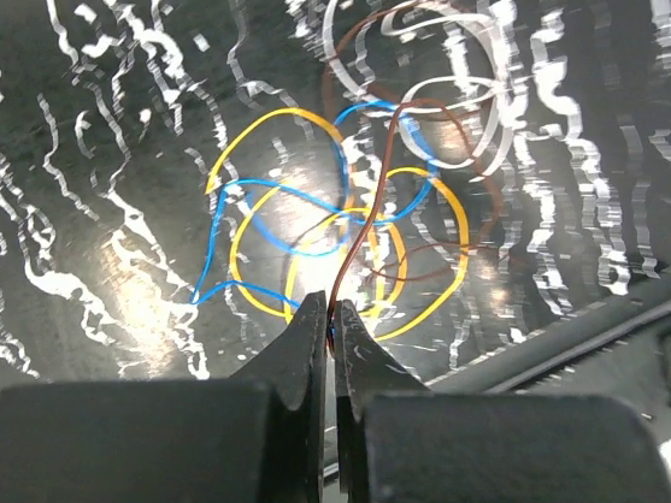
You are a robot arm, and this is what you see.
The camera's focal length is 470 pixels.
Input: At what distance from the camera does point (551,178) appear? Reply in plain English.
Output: Around 0.38 m.
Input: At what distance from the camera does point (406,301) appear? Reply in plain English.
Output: Around 0.36 m.
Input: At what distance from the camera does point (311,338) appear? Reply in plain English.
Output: Around 0.10 m.
